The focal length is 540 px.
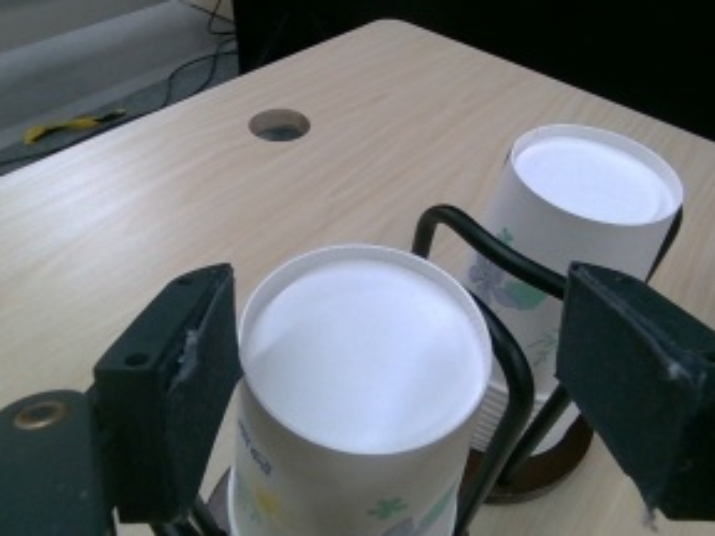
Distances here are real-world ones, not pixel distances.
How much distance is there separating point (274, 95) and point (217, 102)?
0.164 ft

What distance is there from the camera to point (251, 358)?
90 millimetres

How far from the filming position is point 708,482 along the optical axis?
70 millimetres

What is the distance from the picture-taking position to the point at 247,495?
111 millimetres

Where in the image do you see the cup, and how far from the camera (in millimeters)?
(356, 403), 86 millimeters

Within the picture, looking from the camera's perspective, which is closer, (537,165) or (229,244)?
(537,165)

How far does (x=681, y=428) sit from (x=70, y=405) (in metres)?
0.077

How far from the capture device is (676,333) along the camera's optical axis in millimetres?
74

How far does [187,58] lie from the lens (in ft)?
6.088

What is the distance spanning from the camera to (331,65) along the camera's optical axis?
51.6 centimetres

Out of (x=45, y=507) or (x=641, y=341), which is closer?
(x=45, y=507)

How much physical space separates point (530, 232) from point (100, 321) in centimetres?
23.1

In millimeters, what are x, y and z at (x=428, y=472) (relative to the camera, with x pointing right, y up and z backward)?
(11, -33, -88)

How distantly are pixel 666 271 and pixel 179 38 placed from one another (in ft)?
6.075

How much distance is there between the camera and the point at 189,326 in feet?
0.254

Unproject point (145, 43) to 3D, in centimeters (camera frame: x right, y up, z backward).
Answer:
(-69.1, 73.1, -172.8)

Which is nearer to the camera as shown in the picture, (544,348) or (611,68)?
(544,348)

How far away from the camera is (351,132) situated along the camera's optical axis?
436 mm
